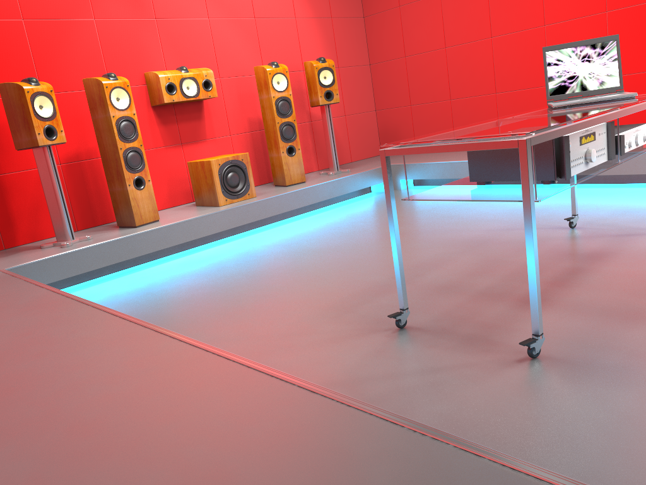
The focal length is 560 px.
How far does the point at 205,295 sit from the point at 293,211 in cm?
199

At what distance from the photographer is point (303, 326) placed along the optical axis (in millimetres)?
2295

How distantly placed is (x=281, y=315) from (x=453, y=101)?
3.86m

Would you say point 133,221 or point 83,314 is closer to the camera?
point 83,314

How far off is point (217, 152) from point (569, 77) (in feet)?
10.1

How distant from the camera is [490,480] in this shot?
86 centimetres

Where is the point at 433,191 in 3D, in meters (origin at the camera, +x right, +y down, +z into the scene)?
(0.42, -0.19, 2.12)

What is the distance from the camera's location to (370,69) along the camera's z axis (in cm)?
622

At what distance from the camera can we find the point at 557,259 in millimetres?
2623

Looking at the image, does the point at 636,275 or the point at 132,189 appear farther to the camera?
the point at 132,189

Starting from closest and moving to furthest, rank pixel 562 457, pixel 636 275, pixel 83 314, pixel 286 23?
pixel 562 457
pixel 83 314
pixel 636 275
pixel 286 23

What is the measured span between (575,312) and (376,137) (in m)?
4.59

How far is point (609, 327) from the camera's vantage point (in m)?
1.86

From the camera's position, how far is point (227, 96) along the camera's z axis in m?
4.98

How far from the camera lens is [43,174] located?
358cm

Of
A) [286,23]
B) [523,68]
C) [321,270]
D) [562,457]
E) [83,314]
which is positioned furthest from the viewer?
[286,23]

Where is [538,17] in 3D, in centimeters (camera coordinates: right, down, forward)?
(184, -192, 477)

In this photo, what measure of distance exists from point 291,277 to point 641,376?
1.81 metres

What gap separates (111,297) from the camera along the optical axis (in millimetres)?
3183

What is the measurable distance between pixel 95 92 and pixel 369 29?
3365 millimetres

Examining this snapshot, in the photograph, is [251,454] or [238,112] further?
[238,112]

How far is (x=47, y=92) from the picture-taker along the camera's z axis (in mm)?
3479

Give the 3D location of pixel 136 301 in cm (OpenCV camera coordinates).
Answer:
(-101, 32, 302)
